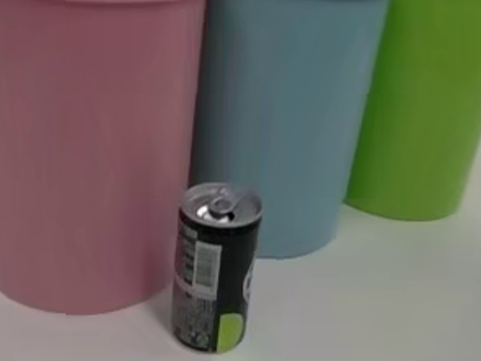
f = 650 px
Query: Edge to edge, how wide is the can near (217, 237)?
a: 8.1 centimetres
b: 4.8 centimetres
Result: b
Query: Estimate the distance that separates the pink bin near (81, 102) and the can near (217, 237).
a: 11.3 centimetres
b: 16.9 centimetres
c: 25.2 centimetres
d: 37.6 centimetres
Result: a
Query: real length of the can near (217, 237)?
a: 6.5 centimetres
b: 33.3 centimetres
c: 11.2 centimetres
d: 19.3 centimetres
Result: c
Query: I'd like to know which is nearer the camera: the can near (217, 237) or the lime green bin near (445, 46).
a: the lime green bin
b: the can
Result: b
Query: Estimate the distance that separates the lime green bin near (445, 46) and the light blue bin near (286, 69).
a: 23.6 centimetres
b: 16.7 centimetres
Result: b
